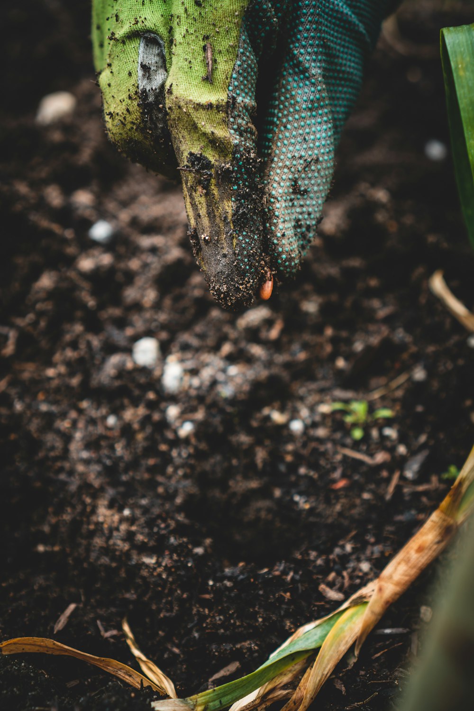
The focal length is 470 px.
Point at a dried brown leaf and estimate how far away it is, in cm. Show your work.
Pixel: (149, 665)
Opposite edges: (122, 623), (173, 698)
Size in the image = √((173 − 122)² + (698 − 623)²) = 91 px
Physical size ≈ 2.3 cm
Depth = focal length × physical size / size in the image = 470 × 2.3 / 91 = 11.9 cm
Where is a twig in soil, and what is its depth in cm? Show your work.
Pixel: (366, 457)
Opposite edges: (337, 451), (389, 460)
Size in the image = √((389 − 337)² + (460 − 451)²) = 53 px
Physical size ≈ 1.7 cm
Depth = focal length × physical size / size in the image = 470 × 1.7 / 53 = 15.1 cm
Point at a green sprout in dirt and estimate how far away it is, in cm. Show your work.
Pixel: (360, 415)
Opposite edges: (331, 411), (392, 416)
Size in the image = √((392 − 331)² + (416 − 411)²) = 61 px
Physical size ≈ 2.1 cm
Depth = focal length × physical size / size in the image = 470 × 2.1 / 61 = 16.2 cm
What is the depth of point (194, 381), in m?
0.17
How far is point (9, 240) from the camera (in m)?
0.20
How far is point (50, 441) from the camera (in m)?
0.16
